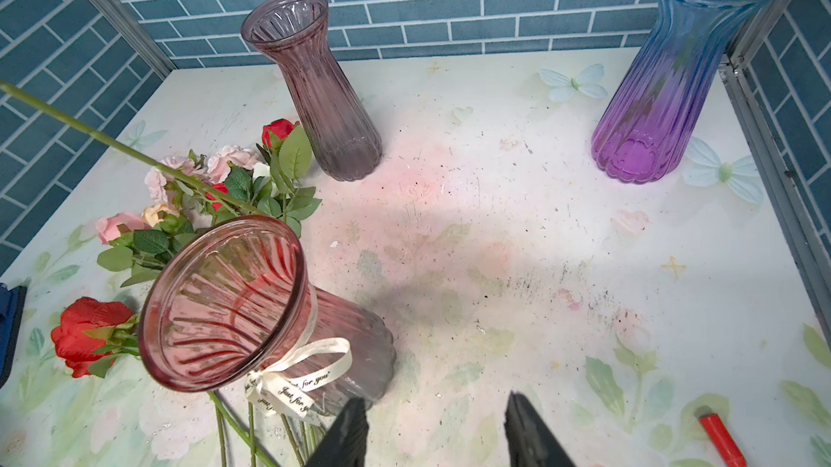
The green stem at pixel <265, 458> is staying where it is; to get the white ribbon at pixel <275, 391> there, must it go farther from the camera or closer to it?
farther
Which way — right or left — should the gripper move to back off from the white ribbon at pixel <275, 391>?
right
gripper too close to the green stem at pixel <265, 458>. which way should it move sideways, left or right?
right
